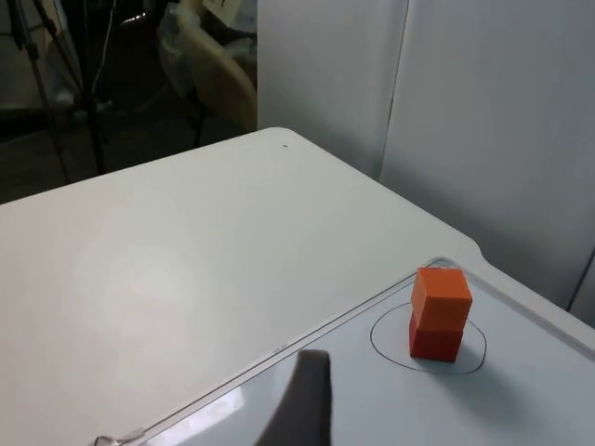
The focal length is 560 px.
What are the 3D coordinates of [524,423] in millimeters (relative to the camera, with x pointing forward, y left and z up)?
(591, -236, -191)

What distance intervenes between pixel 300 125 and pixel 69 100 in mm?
1885

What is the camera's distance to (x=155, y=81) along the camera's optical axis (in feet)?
10.55

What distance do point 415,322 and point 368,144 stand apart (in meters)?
0.49

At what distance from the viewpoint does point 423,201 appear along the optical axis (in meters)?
0.99

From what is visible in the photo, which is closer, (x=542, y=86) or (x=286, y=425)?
(x=286, y=425)

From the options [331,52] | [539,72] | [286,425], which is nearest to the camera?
[286,425]

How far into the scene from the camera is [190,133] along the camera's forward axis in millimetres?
2860

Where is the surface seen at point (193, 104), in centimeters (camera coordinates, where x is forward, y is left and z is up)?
(241.0, 43.5, 57.3)

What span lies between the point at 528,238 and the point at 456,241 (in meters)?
0.10

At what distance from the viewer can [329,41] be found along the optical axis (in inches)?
40.59

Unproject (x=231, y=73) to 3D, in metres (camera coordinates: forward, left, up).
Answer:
(2.005, 0.231, 0.585)

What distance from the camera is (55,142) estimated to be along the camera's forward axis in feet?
7.67

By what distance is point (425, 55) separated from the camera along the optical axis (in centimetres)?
87.3

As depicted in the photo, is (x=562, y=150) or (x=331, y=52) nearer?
(x=562, y=150)

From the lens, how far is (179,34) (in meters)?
2.10

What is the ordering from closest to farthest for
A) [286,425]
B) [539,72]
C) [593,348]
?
[286,425], [593,348], [539,72]

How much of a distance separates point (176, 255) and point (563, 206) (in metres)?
0.53

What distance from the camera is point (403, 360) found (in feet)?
2.13

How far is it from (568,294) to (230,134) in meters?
2.09

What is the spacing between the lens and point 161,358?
2.092ft

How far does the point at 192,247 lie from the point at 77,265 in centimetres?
15.3

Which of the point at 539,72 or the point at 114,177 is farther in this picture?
the point at 114,177
